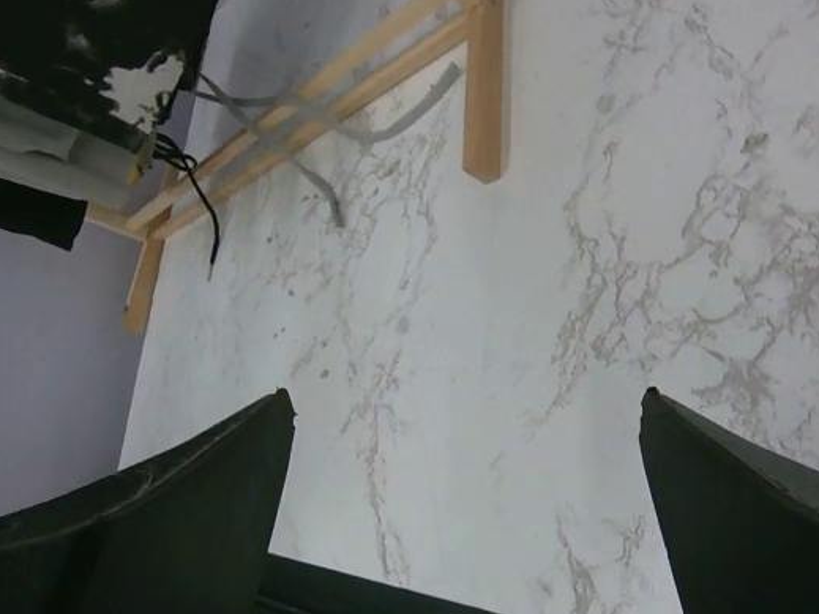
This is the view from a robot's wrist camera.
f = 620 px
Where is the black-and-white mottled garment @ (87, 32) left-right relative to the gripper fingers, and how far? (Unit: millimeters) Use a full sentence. The lateral offset of the black-and-white mottled garment @ (87, 32) from the gripper fingertips is 257 mm to the left.
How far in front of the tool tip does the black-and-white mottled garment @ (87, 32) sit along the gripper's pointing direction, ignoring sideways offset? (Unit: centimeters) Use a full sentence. The along-axis distance from the fingertips to the black-and-white mottled garment @ (87, 32) works out to 34.1 cm.
